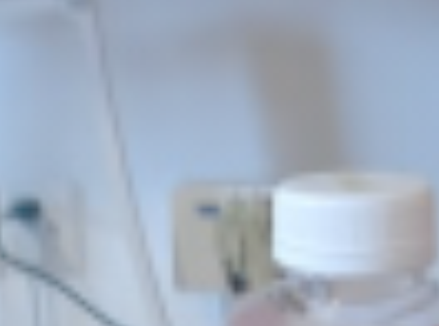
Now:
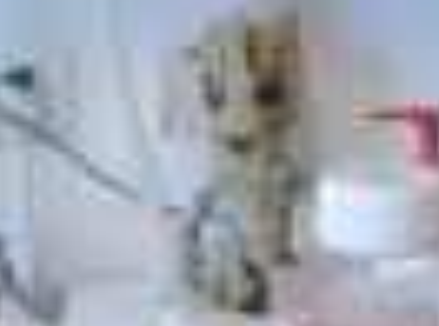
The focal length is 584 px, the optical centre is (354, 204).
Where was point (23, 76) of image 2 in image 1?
[28, 209]
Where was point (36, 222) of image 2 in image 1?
out of view
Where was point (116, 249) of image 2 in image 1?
out of view
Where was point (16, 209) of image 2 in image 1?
out of view
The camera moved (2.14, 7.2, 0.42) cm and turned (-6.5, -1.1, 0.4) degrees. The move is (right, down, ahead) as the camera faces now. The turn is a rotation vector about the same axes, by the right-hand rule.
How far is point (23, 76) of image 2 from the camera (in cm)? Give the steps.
In image 1: (28, 209)
Lens distortion: too large to triangulate
Depth ≈ 45.3 cm
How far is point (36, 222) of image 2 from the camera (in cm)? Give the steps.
In image 1: out of view, so can't triangulate
Depth ≈ 50.2 cm
